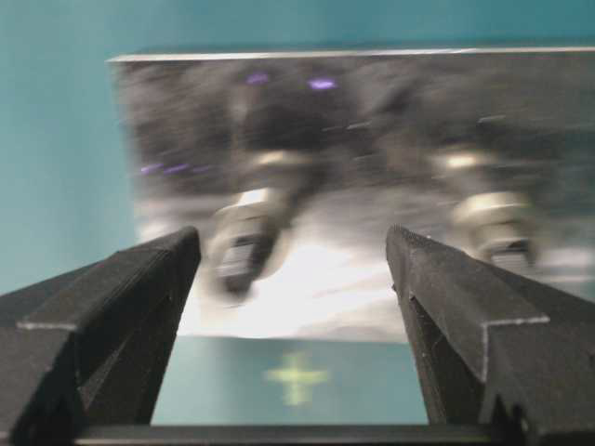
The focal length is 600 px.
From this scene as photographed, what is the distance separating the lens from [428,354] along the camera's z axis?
126 mm

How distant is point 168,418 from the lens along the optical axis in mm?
272

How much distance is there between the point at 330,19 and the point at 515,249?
0.10 meters

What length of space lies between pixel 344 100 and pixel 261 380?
13.0cm

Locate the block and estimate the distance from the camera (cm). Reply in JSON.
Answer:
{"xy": [372, 278], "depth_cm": 20.7}

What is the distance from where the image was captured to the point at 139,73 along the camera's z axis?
0.621ft

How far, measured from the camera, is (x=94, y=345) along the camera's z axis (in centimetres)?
9.8

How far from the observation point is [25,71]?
215 mm

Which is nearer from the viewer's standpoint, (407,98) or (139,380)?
(139,380)

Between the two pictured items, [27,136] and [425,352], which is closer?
[425,352]

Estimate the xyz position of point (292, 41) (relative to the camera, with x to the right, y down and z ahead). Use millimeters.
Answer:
(-1, -63, 201)

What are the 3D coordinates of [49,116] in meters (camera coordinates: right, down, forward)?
(-0.089, -0.042, 0.221)

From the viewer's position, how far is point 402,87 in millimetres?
182

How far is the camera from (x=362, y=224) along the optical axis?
0.20 meters

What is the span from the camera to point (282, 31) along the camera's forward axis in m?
0.20

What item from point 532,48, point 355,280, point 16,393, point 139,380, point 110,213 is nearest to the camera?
point 16,393

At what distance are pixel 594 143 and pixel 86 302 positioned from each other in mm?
153

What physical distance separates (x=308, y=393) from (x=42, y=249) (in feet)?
0.41
